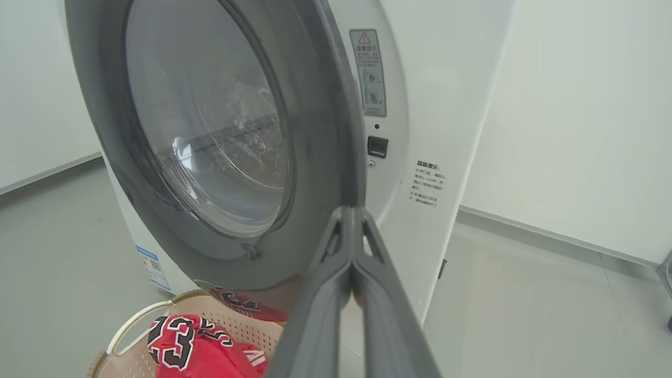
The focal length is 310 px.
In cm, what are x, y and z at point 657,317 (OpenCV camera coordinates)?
(75.4, 30.2, 68.7)

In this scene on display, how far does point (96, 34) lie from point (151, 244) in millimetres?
368

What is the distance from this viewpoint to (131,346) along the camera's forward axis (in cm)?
43.6

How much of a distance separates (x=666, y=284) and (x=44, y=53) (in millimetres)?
1670

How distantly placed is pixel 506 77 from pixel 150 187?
2.497 feet

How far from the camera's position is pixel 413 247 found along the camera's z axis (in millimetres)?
321

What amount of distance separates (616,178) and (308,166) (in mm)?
830

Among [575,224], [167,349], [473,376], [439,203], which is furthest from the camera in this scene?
[575,224]

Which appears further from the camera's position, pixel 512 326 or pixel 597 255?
pixel 597 255

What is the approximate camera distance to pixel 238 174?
45.9 centimetres

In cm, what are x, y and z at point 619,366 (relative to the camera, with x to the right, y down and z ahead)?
(56.0, 35.2, 58.3)

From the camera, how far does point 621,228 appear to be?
75.1cm

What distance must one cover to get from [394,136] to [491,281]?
0.639m

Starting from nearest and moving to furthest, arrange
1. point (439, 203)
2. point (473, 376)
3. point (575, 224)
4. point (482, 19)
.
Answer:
point (482, 19) < point (439, 203) < point (473, 376) < point (575, 224)

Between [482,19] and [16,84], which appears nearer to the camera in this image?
[482,19]

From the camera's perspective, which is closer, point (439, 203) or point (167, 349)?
point (439, 203)

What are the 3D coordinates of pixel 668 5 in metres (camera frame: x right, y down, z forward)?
(0.614, -0.339, 0.527)

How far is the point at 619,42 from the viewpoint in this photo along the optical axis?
0.588 m

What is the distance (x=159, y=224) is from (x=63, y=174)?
919 millimetres

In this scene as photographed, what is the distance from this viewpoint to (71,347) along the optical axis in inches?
21.76

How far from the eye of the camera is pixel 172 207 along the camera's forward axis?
1.426 ft

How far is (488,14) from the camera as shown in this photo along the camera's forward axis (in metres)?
0.204

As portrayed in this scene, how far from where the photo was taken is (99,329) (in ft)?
1.926
